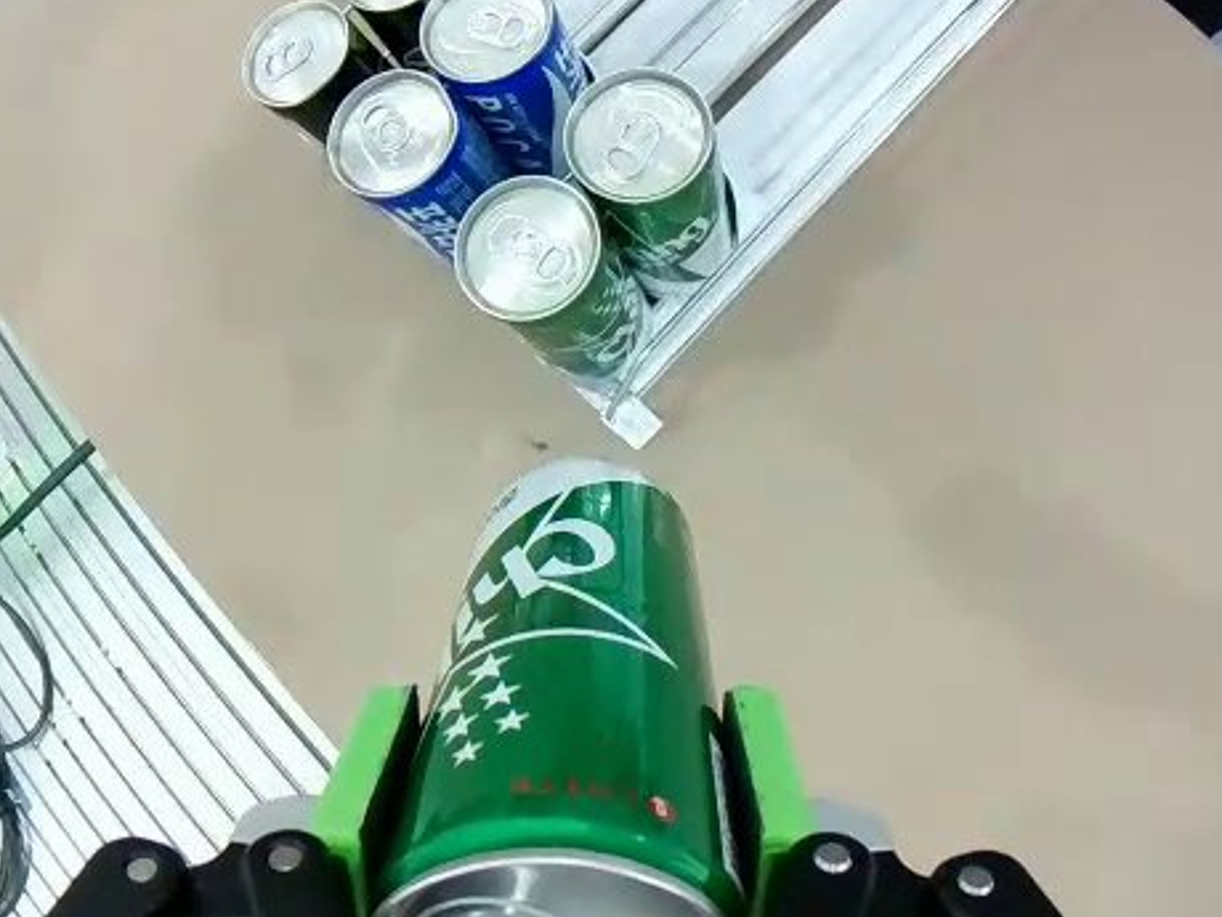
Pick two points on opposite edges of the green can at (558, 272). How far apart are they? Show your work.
True size ≈ 4.7 cm
Edges: (515, 328), (599, 219)
Apparent size = √((599 − 515)² + (328 − 219)²) = 138 px
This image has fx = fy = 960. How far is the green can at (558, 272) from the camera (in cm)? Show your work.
Depth = focal length × true size ÷ apparent size = 960 × 4.7 ÷ 138 = 32.7 cm
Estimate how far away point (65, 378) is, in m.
0.539
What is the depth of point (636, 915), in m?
0.097
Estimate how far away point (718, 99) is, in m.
0.446
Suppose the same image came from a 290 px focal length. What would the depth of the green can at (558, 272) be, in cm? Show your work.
Depth = focal length × true size ÷ apparent size = 290 × 4.7 ÷ 138 = 9.9 cm
